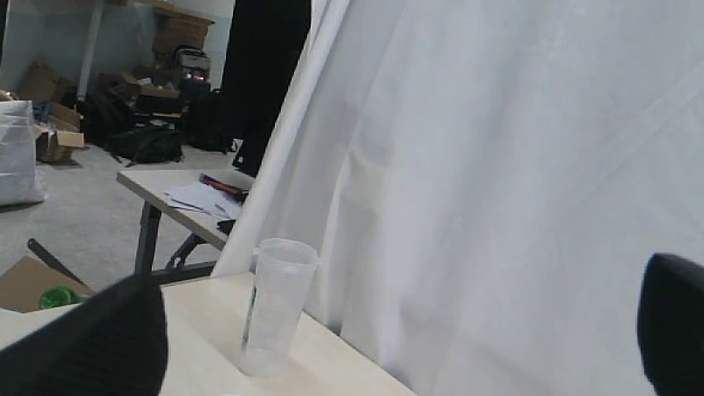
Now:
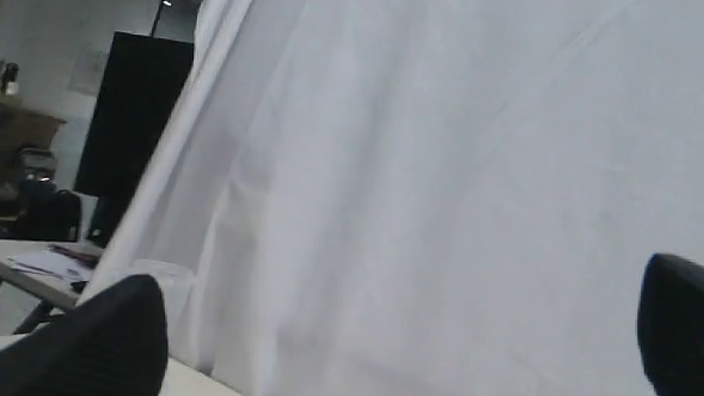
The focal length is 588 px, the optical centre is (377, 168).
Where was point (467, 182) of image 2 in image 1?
[608, 175]
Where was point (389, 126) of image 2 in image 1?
[518, 102]
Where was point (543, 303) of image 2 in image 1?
hidden
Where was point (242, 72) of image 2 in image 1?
[360, 35]
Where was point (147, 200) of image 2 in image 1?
[275, 167]
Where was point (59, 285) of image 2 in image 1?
[207, 223]
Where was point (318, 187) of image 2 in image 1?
[440, 165]
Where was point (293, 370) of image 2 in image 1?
[415, 345]
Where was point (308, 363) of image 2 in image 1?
[430, 341]
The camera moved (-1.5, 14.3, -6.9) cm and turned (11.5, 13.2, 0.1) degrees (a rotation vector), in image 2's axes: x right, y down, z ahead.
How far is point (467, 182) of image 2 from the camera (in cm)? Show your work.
In image 1: (608, 175)
Lens distortion: small
With the camera's turn undone = (608, 175) rotated by (-11.5, -13.2, -0.1) degrees = (465, 291)
Shift in y = 291 − 182 = 109 px
Pixels from centre = 291 − 168 = 123 px
Depth = (focal length × move down − pixels from centre × move ahead) / shift = (588 × 14.3 − 123 × (-6.9)) / 109 = (8408.4 − (-848.7)) / 109 = 9257.1 / 109 = 84.9 cm
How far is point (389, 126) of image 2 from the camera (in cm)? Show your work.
In image 1: (518, 102)
Lens distortion: small
With the camera's turn undone = (518, 102) rotated by (-11.5, -13.2, -0.1) degrees = (379, 221)
Shift in y = 221 − 126 = 95 px
Pixels from centre = 221 − 168 = 53 px
Depth = (focal length × move down − pixels from centre × move ahead) / shift = (588 × 14.3 − 53 × (-6.9)) / 95 = (8408.4 − (-365.7)) / 95 = 8774.1 / 95 = 92.4 cm
